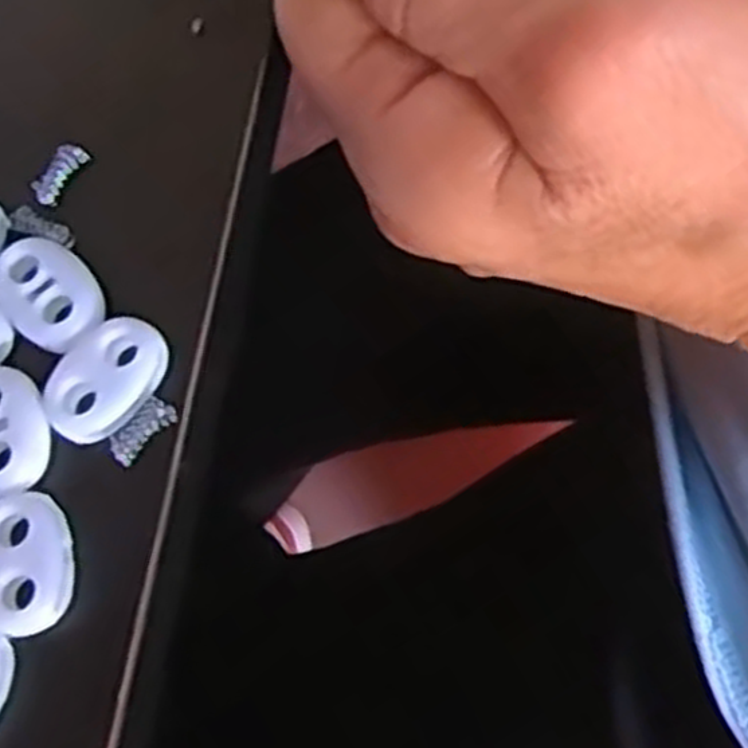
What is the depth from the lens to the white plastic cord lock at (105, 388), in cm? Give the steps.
Edges: (153, 326), (55, 431)
Physical span parallel to the image plane ~ 2.4 cm
Span in the image = sqrt((153 - 55)**2 + (431 - 326)**2) = 144 px
Focal length ~ 1060 px
Distance from the camera = focal length * physical span / span in the image = 1060 * 2.4 / 144 = 17.7 cm
